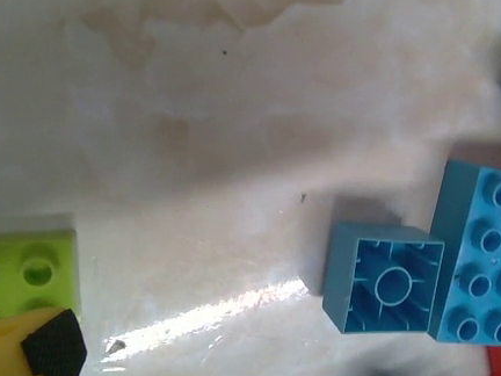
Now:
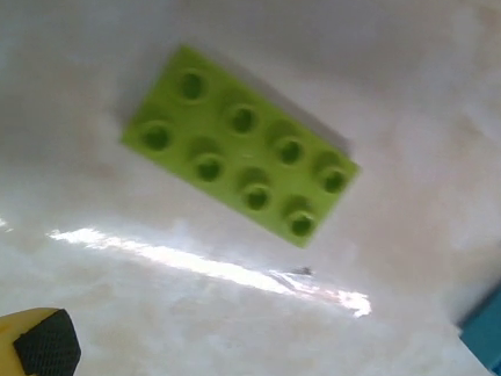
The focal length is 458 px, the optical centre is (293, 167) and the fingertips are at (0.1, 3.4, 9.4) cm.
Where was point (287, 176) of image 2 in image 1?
out of view
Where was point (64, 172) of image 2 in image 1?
out of view
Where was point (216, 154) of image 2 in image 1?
out of view
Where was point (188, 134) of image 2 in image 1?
out of view
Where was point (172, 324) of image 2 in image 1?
out of view
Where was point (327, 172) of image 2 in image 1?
[22, 270]
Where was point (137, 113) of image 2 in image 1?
out of view
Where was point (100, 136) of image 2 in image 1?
out of view
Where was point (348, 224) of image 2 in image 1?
[125, 281]
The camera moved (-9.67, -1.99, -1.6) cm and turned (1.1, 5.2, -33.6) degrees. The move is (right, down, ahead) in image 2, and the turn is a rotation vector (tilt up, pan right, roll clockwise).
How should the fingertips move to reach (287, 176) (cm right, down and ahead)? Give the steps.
In image 1: out of view, so can't triangulate
Depth ≈ 13.3 cm
Right of the camera = (x - centre x) × depth / focal length = (287 - 293) × 13.3 / 458 = -0.2 cm
Down from the camera = (y - centre y) × depth / focal length = (176 - 167) × 13.3 / 458 = 0.3 cm
From the fingertips = (right, down, depth) - fingertips = (-0.2, 0.3, 13.3) - (0.1, 3.4, 9.4) = (-0.3, -3.1, 3.9) cm
Would closing now pinch that exact spot? no
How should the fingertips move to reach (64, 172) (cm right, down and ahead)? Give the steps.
In image 1: out of view, so can't triangulate
Depth ≈ 12.9 cm
Right of the camera = (x - centre x) × depth / focal length = (64 - 293) × 12.9 / 458 = -6.5 cm
Down from the camera = (y - centre y) × depth / focal length = (172 - 167) × 12.9 / 458 = 0.1 cm
From the fingertips = (right, down, depth) - fingertips = (-6.5, 0.1, 12.9) - (0.1, 3.4, 9.4) = (-6.6, -3.3, 3.5) cm
Would closing now pinch that exact spot? no
